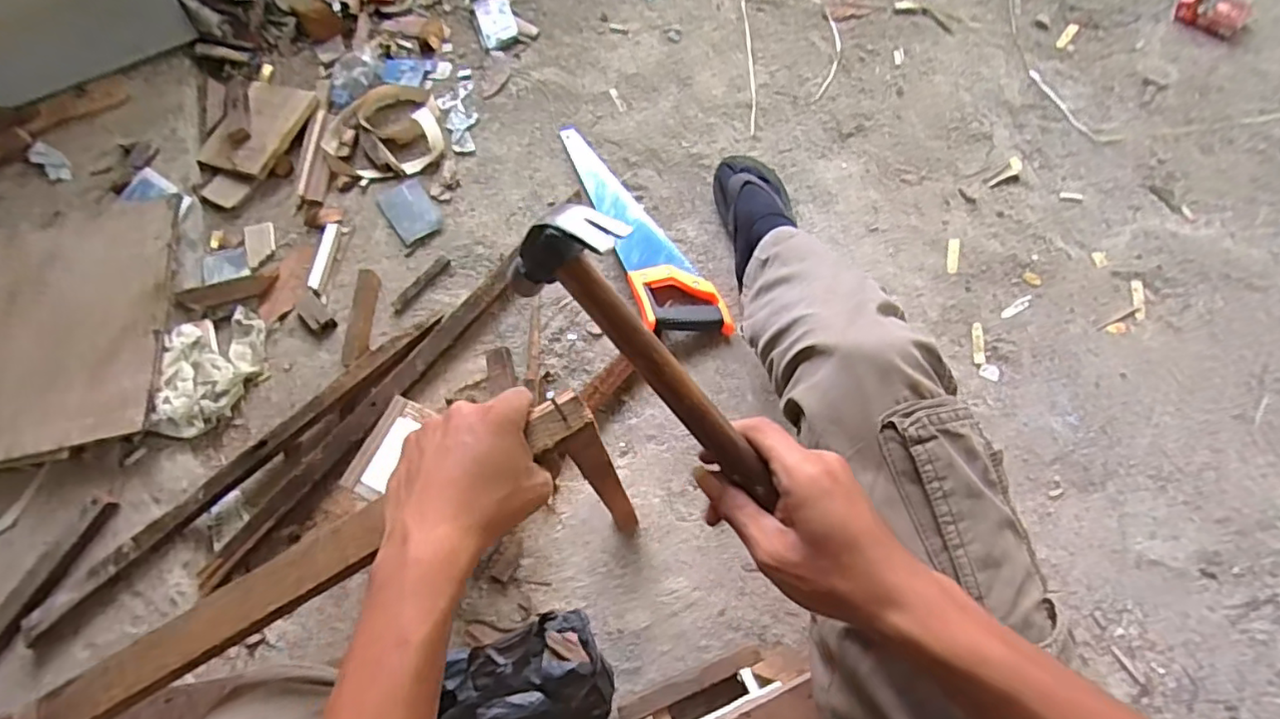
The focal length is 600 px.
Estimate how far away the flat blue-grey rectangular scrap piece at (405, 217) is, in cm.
94.9
